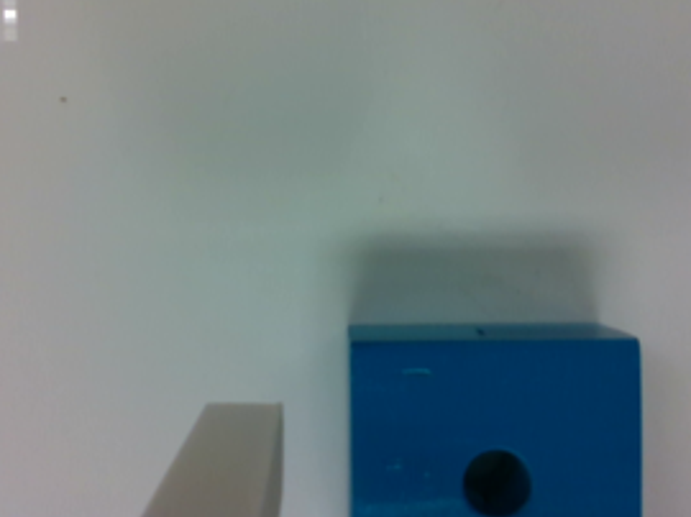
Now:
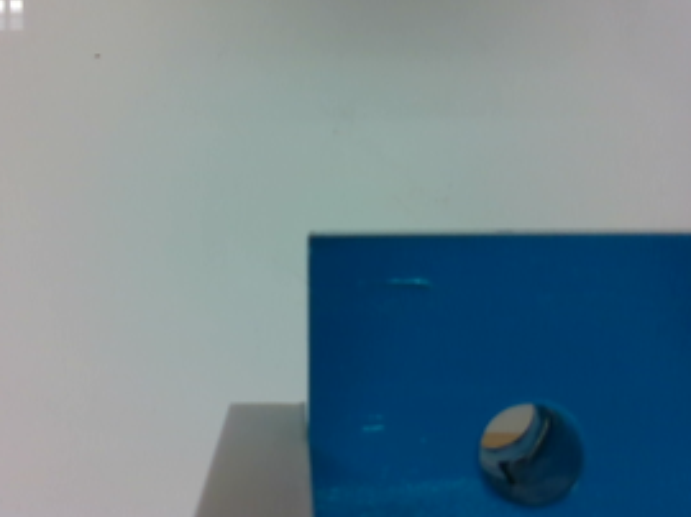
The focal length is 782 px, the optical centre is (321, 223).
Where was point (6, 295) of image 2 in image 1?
out of view
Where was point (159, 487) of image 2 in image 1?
out of view
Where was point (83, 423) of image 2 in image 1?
out of view
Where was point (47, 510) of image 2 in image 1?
out of view
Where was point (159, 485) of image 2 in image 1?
out of view
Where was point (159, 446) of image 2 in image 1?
out of view
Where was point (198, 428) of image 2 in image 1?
out of view
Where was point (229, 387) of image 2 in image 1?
out of view
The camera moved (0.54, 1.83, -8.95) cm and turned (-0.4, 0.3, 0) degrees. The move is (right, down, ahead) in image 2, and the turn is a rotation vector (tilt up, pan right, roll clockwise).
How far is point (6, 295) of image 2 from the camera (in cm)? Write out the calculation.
In image 1: out of view, so can't triangulate
Estimated depth ~ 29.1 cm
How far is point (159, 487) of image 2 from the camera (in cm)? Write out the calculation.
In image 1: out of view, so can't triangulate
Estimated depth ~ 29.4 cm
